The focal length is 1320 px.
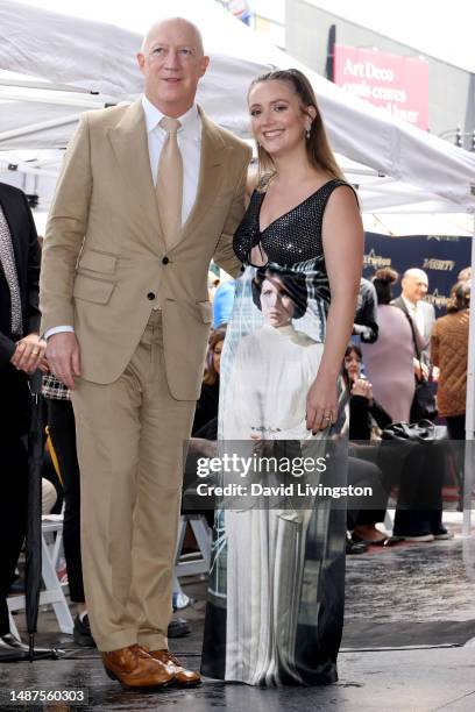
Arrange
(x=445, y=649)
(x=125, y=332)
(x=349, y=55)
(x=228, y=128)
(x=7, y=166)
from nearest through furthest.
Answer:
(x=125, y=332)
(x=445, y=649)
(x=228, y=128)
(x=7, y=166)
(x=349, y=55)

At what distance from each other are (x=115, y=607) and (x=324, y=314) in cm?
123

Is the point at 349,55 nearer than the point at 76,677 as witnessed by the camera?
No

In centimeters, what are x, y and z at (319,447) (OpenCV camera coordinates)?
(28, 32, 455)

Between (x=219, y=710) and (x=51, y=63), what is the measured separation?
9.21 ft

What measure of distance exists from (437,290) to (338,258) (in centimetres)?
1106

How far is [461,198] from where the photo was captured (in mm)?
8391

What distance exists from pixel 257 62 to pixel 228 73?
0.57 feet

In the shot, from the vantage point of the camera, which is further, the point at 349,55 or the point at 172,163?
the point at 349,55

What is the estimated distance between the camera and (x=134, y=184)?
4516mm

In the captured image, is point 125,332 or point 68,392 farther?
point 68,392

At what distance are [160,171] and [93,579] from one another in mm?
1427

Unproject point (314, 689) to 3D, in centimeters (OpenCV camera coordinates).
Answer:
(26, 112, 441)

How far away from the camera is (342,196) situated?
4.47 m

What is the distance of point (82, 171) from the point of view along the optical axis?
451cm

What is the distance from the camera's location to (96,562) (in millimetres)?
4492

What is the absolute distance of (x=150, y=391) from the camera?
180 inches

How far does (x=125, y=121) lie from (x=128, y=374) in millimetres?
879

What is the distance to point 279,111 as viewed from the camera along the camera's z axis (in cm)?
455

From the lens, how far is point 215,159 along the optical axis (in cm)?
470

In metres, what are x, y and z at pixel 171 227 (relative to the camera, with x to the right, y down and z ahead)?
(-0.23, -0.45, 4.57)

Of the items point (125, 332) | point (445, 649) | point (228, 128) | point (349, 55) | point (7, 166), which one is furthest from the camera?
point (349, 55)

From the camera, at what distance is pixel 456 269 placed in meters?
15.4
